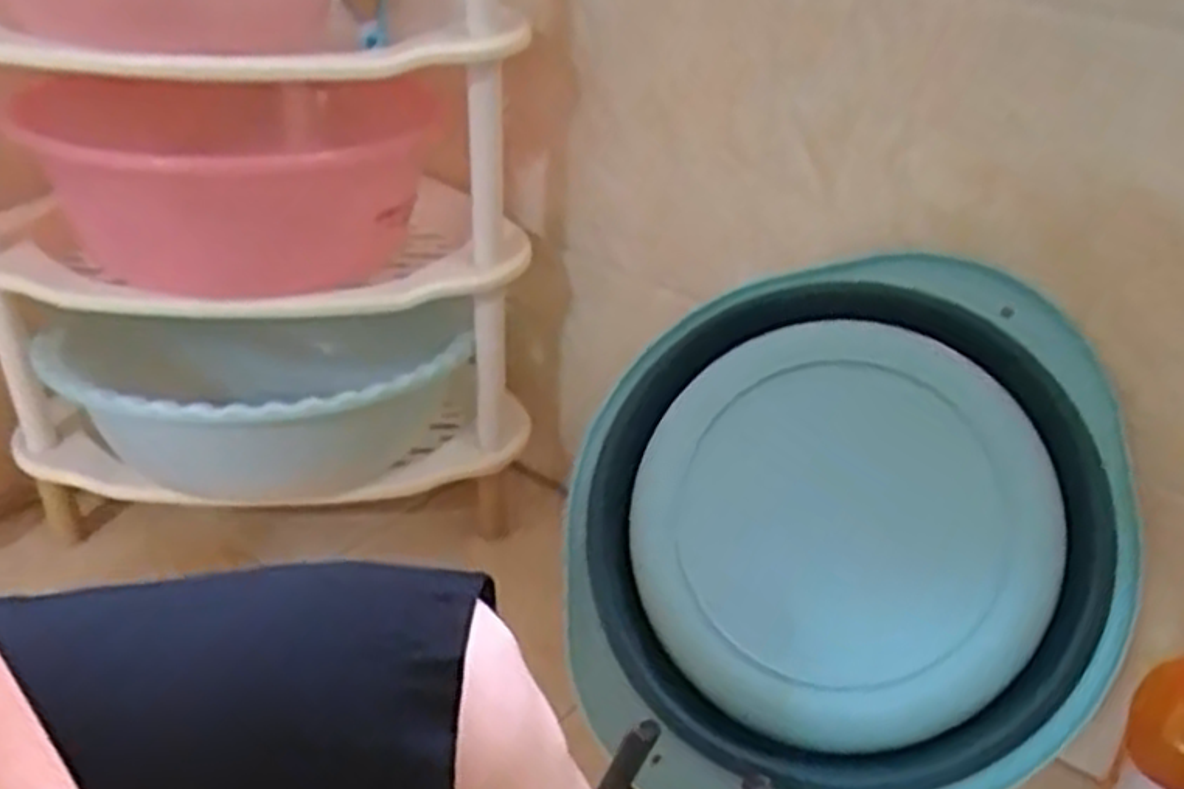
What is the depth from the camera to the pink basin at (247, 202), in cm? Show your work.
Opposite edges: (3, 124), (439, 124)
True size across the line of sight ~ 40.6 cm
Apparent size = 439 - 3 = 436 px
Focal length ~ 1060 px
Distance = focal length * true size / apparent size = 1060 * 40.6 / 436 = 98.7 cm
